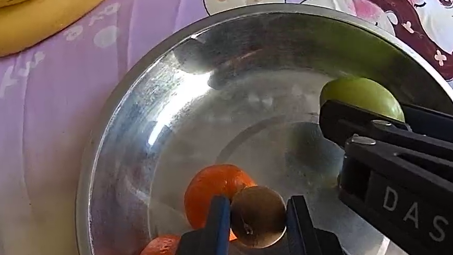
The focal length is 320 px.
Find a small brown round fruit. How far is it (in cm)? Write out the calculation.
Position in the image: (258, 218)
Edge pixels: (258, 185), (258, 248)
Size in the image = 248 - 185 = 63 px
Actual size ≈ 2.6 cm
Distance = focal length * actual size / size in the image = 320 * 2.6 / 63 = 13.2 cm
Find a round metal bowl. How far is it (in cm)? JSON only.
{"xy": [131, 130], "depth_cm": 15.5}
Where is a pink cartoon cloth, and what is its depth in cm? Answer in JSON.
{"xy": [11, 120], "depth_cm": 16.3}
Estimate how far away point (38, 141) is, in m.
0.162
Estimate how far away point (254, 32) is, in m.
0.184
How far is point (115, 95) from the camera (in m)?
0.149
